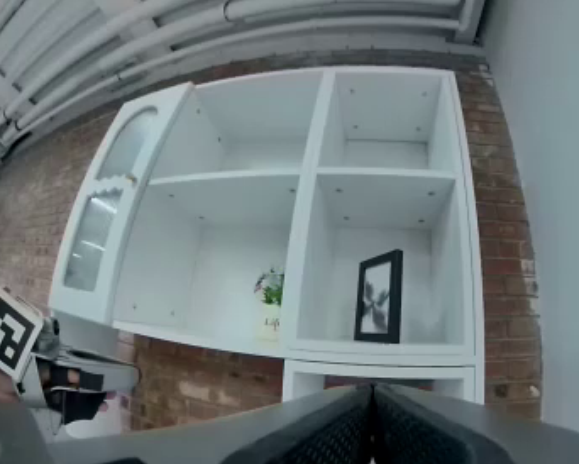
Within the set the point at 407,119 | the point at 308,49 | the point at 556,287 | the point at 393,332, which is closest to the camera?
the point at 393,332

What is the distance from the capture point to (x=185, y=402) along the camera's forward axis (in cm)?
72.1

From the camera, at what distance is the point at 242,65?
1.297 metres

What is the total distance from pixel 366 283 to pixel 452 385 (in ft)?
0.788

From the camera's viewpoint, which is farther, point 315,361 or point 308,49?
point 308,49

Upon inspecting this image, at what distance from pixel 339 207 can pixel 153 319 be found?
527 millimetres

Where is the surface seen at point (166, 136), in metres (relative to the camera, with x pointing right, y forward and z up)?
(-0.325, 0.668, 0.245)

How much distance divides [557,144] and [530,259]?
34.5cm

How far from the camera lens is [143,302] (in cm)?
59.9

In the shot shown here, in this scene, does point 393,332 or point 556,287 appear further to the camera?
point 556,287

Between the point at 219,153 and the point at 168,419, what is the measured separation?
0.872m

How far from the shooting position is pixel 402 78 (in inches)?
21.44

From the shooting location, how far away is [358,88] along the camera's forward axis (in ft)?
1.983

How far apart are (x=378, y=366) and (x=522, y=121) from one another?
2.982 ft

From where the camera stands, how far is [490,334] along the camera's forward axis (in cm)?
48.8

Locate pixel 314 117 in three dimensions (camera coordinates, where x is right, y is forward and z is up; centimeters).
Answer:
(4.2, 53.6, 24.4)

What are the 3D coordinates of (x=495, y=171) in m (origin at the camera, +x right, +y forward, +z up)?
(0.652, 0.651, 0.223)

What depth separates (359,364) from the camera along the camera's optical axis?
0.334 meters

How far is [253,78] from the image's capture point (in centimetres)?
67.1

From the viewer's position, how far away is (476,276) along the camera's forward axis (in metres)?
0.310

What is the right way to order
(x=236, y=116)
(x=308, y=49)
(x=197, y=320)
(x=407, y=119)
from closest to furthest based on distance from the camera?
(x=407, y=119)
(x=197, y=320)
(x=236, y=116)
(x=308, y=49)

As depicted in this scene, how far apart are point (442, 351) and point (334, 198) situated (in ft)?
1.200

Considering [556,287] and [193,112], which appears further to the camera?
[193,112]
